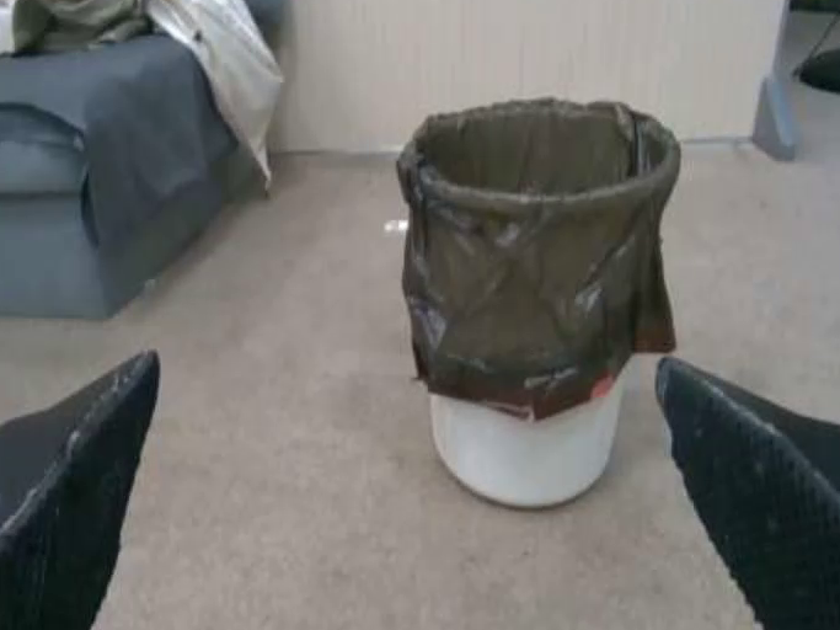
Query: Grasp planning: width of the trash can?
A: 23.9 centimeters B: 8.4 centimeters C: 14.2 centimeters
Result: A
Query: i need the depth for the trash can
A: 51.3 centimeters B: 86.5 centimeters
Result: A
